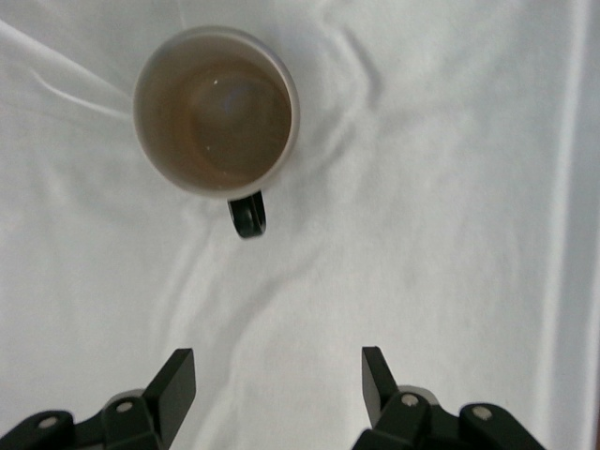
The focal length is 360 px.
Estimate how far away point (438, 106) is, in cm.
28.4
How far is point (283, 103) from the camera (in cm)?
27.8
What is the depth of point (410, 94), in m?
0.282
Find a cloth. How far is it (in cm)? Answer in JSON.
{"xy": [432, 202], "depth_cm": 29.7}
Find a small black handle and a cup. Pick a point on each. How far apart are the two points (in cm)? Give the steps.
Small black handle: pixel (248, 217), depth ≈ 25.0 cm
Cup: pixel (217, 110), depth ≈ 27.8 cm
Difference in the image plane ≈ 8.8 cm
Depth difference = 27.8 - 25.0 = 2.8 cm
Distance = sqrt(difference in the image plane^2 + depth difference^2) = sqrt(8.8^2 + 2.8^2) = 9.2 cm
